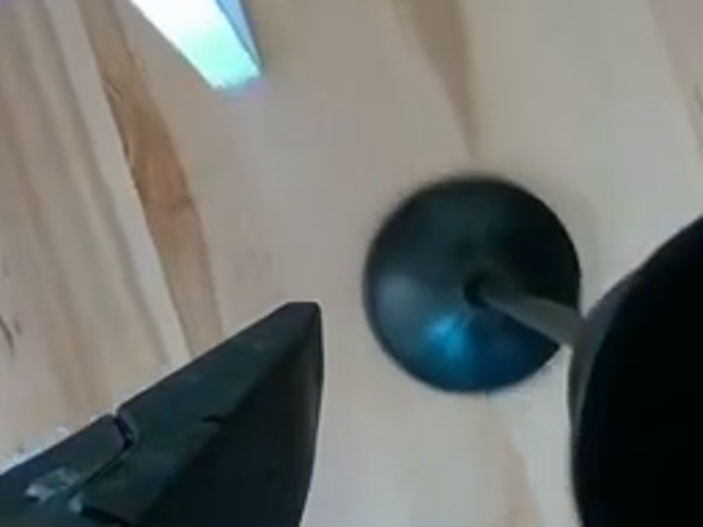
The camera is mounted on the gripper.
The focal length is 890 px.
true distance point (399, 201) to point (212, 80) = 2.7 in
point (212, 80) depth (from camera) = 10.9 in
which nearer point (105, 325) or point (149, 410) = Point (149, 410)
Euclidean point (654, 226)–point (149, 410) = 9.3 in
lens-to-point (421, 495) distance = 11.3 in
estimated depth of point (663, 138) = 11.2 in
